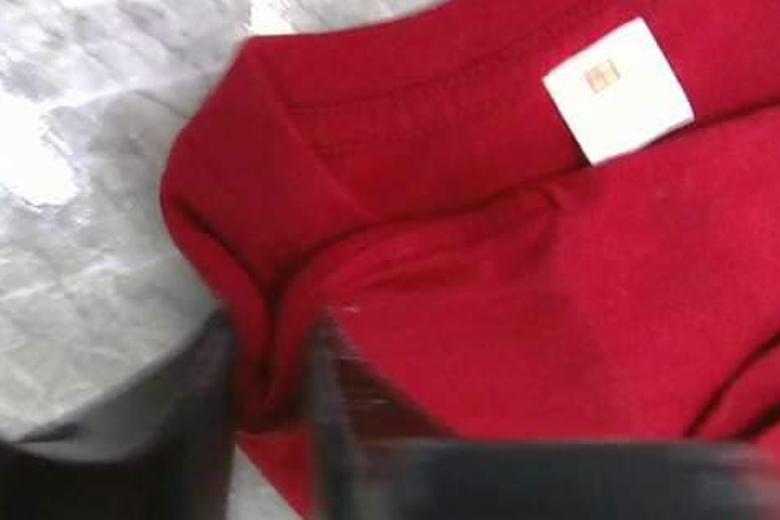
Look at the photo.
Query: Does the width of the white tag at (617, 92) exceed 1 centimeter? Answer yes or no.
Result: Yes
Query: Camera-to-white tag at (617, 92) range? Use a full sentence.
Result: The range from the camera to the white tag at (617, 92) is 14.7 centimeters.
